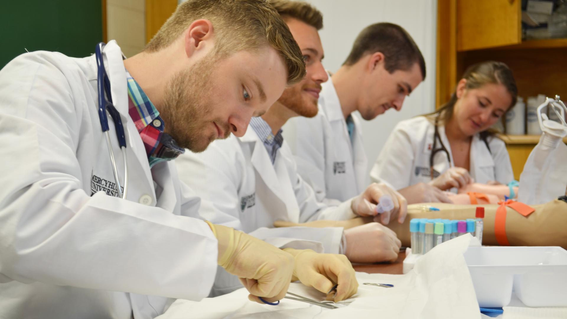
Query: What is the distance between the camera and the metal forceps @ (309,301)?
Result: 1.33 m
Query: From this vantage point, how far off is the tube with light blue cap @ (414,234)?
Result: 1.53 m
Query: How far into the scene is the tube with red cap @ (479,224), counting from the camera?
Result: 1.55 m
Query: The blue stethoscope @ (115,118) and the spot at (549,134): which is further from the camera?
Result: the spot at (549,134)
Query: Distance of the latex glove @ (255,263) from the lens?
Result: 1.22 m
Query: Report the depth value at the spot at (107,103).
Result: 1.33 m
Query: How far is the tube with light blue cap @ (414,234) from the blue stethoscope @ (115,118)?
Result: 0.63 m
